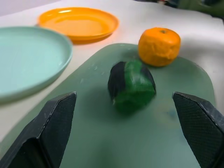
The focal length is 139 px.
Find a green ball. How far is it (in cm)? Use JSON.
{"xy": [131, 86], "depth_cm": 13.7}
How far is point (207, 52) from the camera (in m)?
0.307
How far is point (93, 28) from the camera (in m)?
0.357
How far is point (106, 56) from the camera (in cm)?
26.2
